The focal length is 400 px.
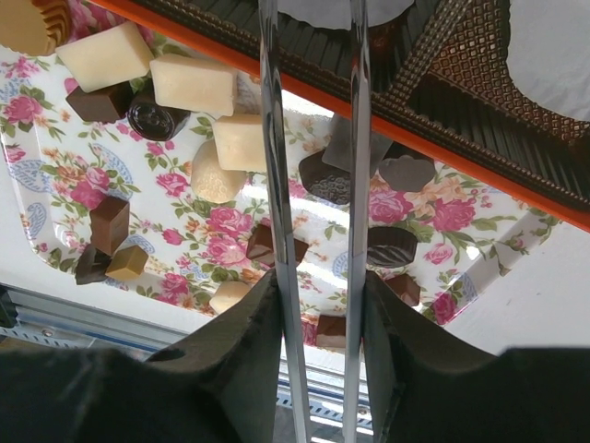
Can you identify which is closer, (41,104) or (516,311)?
(41,104)

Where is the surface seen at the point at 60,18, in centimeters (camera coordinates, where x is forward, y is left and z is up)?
(17.5, 9.8, 8.5)

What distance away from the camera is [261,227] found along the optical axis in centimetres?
25.6

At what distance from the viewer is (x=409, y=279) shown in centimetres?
26.7

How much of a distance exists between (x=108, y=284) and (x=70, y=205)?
6.9 centimetres

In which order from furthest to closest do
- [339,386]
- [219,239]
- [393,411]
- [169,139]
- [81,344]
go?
[81,344], [339,386], [219,239], [169,139], [393,411]

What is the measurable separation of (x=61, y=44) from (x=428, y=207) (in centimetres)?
19.6

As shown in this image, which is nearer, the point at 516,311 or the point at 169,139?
the point at 169,139

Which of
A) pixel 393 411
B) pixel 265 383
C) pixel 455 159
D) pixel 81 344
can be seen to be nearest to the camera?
pixel 393 411

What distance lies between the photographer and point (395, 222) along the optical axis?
23.7 cm

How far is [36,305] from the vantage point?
1.312ft

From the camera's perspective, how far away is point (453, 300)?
0.27 m

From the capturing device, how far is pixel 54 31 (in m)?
0.17

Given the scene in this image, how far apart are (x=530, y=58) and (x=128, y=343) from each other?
43.0cm

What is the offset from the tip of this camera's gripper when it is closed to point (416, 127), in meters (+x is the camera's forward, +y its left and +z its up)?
(-0.007, -0.034, 0.053)

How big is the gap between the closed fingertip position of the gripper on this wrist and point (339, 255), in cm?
11.9

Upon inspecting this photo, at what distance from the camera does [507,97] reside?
16.8 cm

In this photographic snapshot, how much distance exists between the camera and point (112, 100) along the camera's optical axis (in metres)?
0.19

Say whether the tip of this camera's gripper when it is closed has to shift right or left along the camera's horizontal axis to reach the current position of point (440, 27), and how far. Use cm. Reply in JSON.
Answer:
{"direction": "right", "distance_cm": 3.4}

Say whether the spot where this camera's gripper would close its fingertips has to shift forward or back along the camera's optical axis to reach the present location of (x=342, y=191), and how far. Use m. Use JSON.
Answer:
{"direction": "forward", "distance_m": 0.061}

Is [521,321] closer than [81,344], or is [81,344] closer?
[521,321]

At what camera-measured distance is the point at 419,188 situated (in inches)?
7.79

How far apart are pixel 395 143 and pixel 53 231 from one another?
25.3 cm

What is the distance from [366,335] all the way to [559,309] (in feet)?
0.76

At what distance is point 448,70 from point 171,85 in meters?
0.12

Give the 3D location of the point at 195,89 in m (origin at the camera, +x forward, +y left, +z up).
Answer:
(0.183, 0.044, 0.059)

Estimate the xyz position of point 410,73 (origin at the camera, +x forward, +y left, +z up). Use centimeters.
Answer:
(13.1, -3.9, 5.0)
